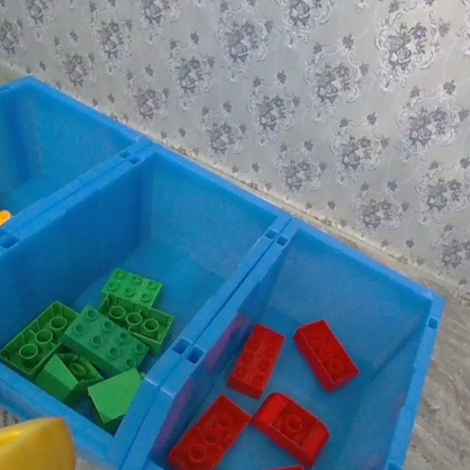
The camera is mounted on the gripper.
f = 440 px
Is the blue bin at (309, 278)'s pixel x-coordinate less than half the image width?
no
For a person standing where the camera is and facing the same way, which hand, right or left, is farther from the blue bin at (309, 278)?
left
